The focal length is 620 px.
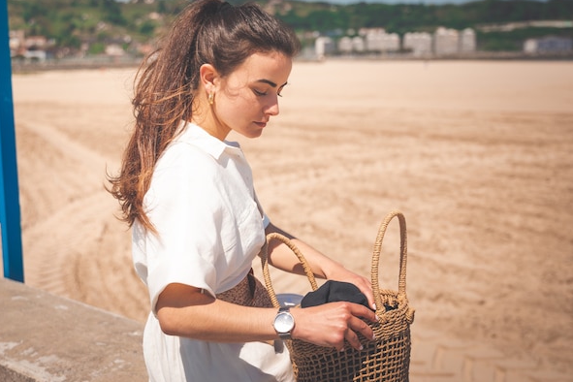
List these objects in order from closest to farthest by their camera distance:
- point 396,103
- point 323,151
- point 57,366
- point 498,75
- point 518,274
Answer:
point 57,366 → point 518,274 → point 323,151 → point 396,103 → point 498,75

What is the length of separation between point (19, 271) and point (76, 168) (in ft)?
22.9

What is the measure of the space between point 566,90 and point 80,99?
17396mm

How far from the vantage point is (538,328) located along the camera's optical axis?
4325 millimetres

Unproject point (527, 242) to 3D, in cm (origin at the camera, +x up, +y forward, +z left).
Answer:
(-52, 621, -243)

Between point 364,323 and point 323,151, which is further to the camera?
point 323,151

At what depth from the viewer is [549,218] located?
699cm

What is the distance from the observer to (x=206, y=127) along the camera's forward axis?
5.24 feet

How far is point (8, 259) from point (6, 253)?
51mm

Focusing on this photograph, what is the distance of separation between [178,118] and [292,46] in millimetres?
341

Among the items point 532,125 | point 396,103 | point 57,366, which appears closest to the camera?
point 57,366

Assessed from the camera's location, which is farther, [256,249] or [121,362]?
[121,362]

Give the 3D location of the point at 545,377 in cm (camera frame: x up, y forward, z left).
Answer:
(-108, 357, -150)

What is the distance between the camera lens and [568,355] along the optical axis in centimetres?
388

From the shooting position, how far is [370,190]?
8373mm

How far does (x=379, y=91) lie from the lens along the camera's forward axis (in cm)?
2490

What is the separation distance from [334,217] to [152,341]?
5600 millimetres

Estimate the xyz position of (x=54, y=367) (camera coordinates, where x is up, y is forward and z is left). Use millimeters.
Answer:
(-670, 2348, 877)

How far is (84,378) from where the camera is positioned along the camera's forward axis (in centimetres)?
227

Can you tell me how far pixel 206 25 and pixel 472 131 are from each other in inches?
481

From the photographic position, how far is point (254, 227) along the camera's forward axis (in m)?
1.52

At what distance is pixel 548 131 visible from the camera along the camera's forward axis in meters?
12.7

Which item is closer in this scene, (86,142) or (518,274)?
(518,274)
